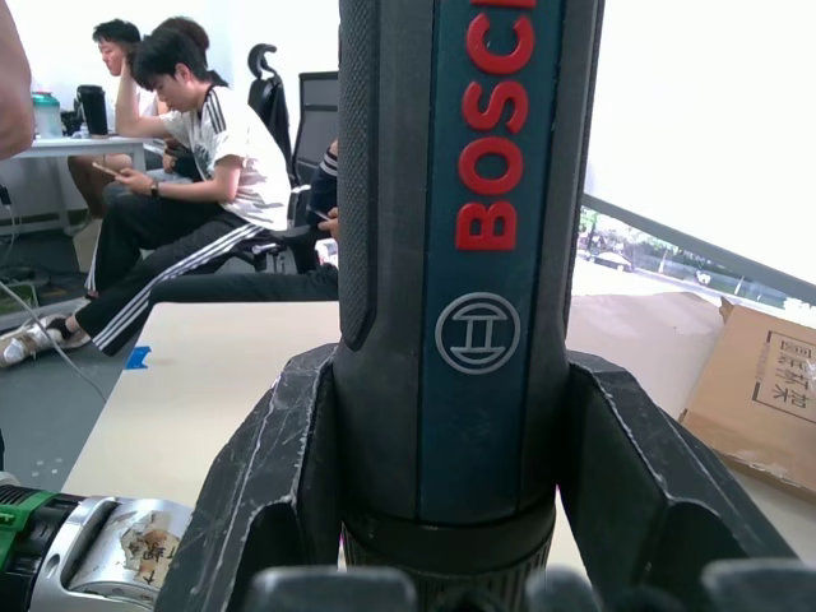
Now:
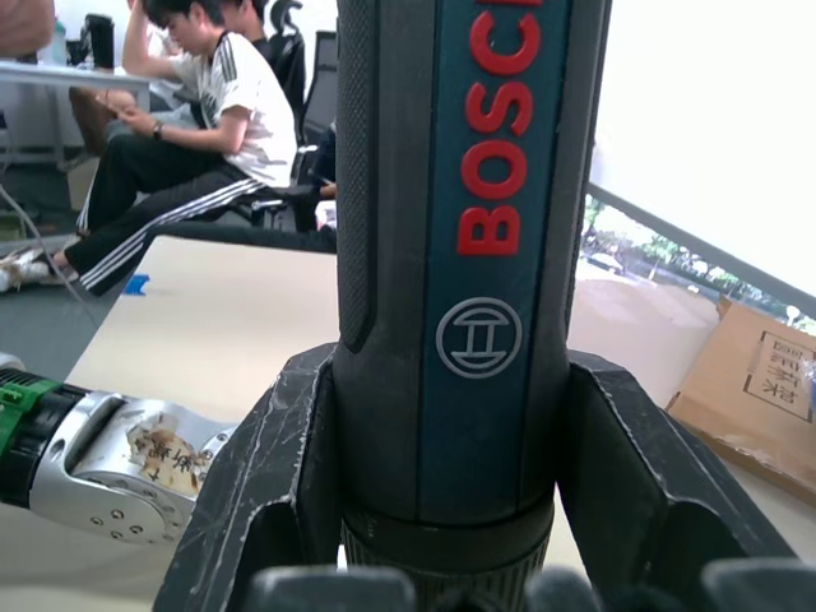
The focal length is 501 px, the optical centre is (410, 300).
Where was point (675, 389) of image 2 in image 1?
[682, 405]
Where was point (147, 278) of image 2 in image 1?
[148, 349]
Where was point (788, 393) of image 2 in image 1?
[799, 397]
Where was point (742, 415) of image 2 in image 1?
[753, 426]
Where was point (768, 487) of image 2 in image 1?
[788, 502]
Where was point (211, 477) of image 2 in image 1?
on the gripper
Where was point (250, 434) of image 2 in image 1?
on the gripper
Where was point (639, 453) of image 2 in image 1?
on the gripper
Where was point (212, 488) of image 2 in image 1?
on the gripper
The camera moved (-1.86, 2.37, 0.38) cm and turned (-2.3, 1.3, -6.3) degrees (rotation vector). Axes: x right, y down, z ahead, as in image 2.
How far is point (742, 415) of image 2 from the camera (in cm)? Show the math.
Match in image 1: (753, 426)
Lens distortion: small
With the camera's turn undone = (753, 426) rotated by (2.3, -1.3, 6.3) degrees = (719, 438)
Shift in x = 719 - 742 = -23 px
Pixels from centre = 719 - 410 = 309 px
Depth = (focal length × move right - pixels from centre × move ahead) / shift = (501 × (-1.86) - 309 × 0.38) / (-23) = (-931.86 - 117.42) / (-23) = -1049.28 / (-23) = 45.6 cm
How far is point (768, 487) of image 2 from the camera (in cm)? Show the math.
Match in image 1: (788, 502)
Lens distortion: small
With the camera's turn undone = (788, 502) rotated by (2.3, -1.3, 6.3) degrees = (742, 514)
Shift in y = 514 - 487 = 27 px
Pixels from centre = 514 - 300 = 214 px
Depth = (focal length × move down - pixels from centre × move ahead) / shift = (501 × 2.37 - 214 × 0.38) / 27 = (1187.37 - 81.32) / 27 = 1106.05 / 27 = 41.0 cm
